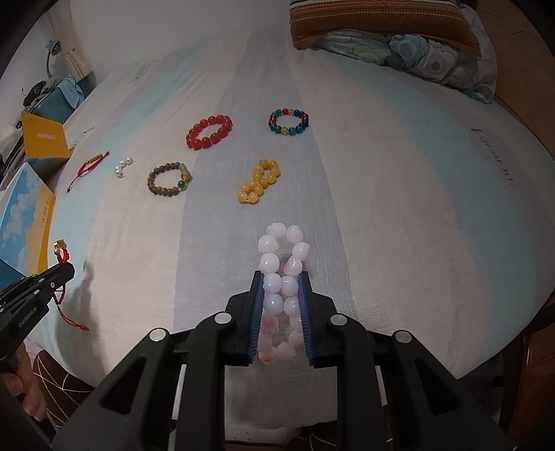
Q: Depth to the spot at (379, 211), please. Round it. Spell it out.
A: nineteen centimetres
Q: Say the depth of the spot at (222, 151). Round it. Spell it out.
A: twenty-five centimetres
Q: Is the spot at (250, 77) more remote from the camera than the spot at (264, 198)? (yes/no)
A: yes
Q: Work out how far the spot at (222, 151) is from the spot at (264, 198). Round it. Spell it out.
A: ten centimetres
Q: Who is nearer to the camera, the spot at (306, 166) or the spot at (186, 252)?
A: the spot at (186, 252)
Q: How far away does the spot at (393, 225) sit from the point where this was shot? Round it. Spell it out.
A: eighteen centimetres
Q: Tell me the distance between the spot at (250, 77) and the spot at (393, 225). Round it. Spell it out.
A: forty-six centimetres
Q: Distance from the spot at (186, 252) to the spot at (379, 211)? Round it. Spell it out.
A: eighteen centimetres
